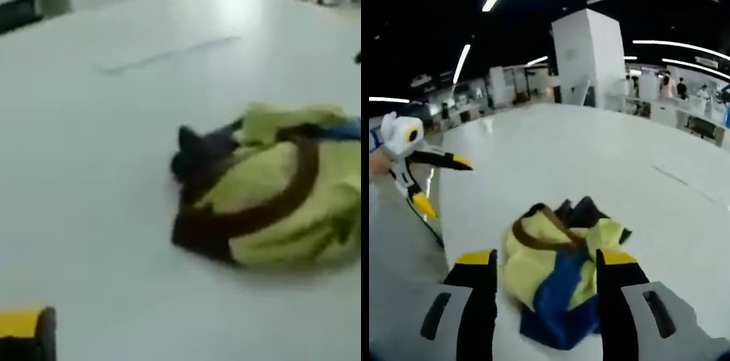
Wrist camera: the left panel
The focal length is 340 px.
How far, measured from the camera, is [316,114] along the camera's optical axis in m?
0.310

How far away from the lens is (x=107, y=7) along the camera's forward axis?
0.997 m

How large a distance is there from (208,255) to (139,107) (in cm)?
25.6

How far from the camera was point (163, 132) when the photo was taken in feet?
1.301

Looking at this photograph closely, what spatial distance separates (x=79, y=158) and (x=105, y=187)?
6.5cm

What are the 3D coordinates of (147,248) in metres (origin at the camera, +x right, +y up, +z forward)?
(-0.027, -0.055, 0.270)

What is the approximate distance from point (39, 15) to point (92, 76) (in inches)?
114.47

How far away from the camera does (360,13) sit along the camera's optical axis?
3836 millimetres

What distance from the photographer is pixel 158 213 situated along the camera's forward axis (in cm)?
29.9

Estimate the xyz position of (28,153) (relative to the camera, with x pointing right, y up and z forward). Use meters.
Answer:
(-0.187, 0.031, 0.388)

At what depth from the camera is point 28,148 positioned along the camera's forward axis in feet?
1.302

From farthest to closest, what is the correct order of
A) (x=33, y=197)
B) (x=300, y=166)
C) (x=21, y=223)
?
(x=33, y=197)
(x=21, y=223)
(x=300, y=166)

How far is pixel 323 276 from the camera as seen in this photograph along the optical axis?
9.13 inches

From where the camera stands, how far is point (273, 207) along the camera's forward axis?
237 millimetres

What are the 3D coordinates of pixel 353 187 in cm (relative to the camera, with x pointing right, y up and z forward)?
(12.4, -0.6, 22.3)

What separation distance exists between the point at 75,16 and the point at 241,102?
2.530ft

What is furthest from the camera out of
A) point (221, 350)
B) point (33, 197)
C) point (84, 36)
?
point (84, 36)

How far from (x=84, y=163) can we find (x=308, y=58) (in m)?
0.429

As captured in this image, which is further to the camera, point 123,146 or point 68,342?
point 123,146

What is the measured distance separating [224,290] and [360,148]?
0.511 ft

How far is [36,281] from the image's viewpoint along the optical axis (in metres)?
0.251

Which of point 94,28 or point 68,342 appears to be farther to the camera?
point 94,28

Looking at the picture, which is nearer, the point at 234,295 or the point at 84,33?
the point at 234,295
